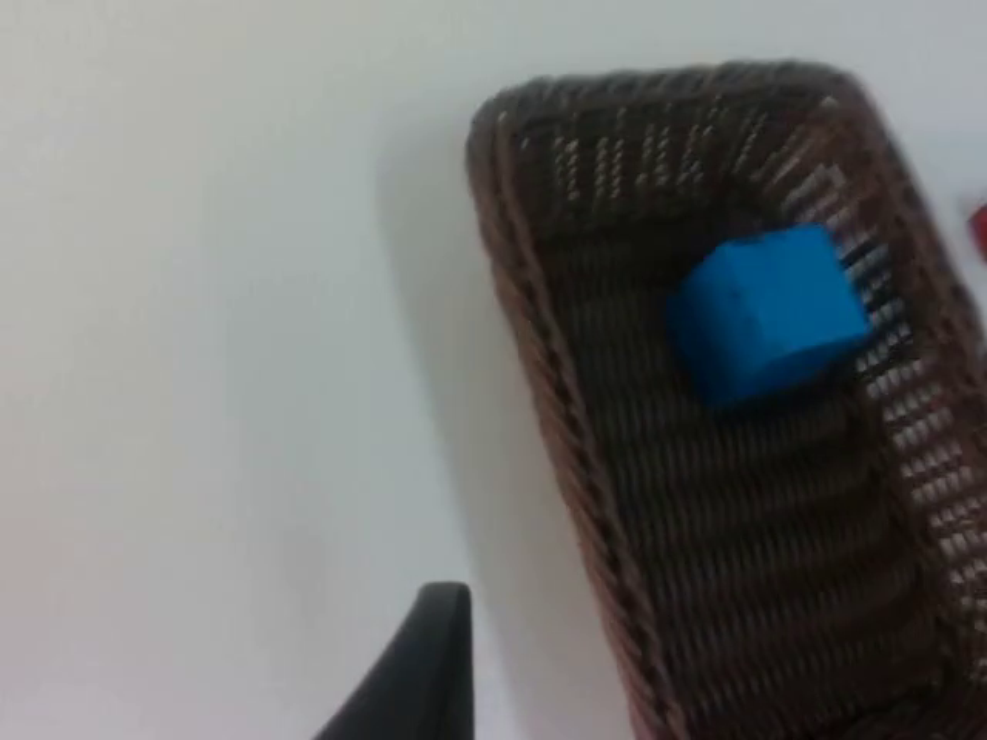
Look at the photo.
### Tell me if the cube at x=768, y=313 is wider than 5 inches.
No.

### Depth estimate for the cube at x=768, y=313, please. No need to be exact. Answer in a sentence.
The camera is separated from the cube at x=768, y=313 by 14 inches.

